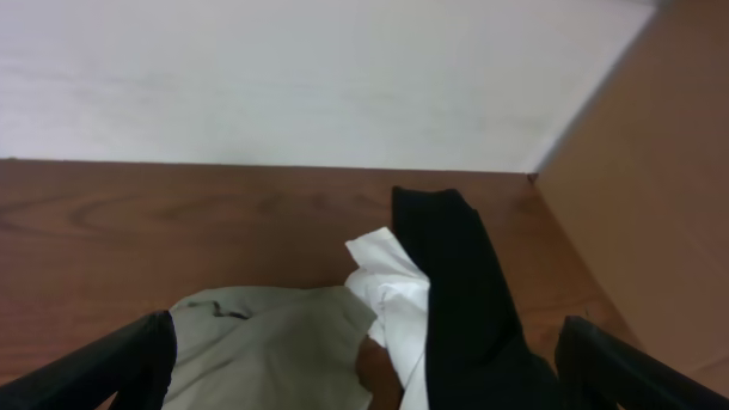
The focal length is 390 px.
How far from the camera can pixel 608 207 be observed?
651 mm

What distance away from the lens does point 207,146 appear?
60.2 centimetres

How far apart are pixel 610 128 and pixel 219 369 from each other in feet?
2.274

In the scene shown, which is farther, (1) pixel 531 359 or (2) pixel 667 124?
(2) pixel 667 124

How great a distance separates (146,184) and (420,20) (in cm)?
45.8

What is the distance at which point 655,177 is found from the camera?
57.7cm

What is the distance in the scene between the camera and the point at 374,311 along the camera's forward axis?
506 millimetres

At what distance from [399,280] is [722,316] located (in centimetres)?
42.0

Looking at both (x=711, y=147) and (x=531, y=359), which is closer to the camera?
(x=531, y=359)

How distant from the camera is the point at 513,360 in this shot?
458 millimetres

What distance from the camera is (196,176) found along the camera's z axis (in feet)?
1.986

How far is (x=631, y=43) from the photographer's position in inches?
24.29

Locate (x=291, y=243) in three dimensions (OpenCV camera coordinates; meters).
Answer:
(-0.107, 0.056, 0.565)

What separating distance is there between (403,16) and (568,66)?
1.025 feet

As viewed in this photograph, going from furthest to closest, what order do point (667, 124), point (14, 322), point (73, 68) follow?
point (667, 124), point (73, 68), point (14, 322)

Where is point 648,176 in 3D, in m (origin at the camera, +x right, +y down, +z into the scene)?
(0.436, -0.044, 0.589)

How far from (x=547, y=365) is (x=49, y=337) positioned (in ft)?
1.881

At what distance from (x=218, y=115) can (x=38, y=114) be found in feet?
0.732

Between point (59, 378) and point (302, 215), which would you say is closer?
point (59, 378)

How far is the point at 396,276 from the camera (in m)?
0.541

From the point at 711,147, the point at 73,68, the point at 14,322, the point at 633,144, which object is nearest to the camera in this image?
the point at 14,322

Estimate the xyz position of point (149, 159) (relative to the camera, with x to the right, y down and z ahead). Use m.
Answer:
(-0.333, -0.070, 0.598)

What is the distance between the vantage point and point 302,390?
43.4 cm
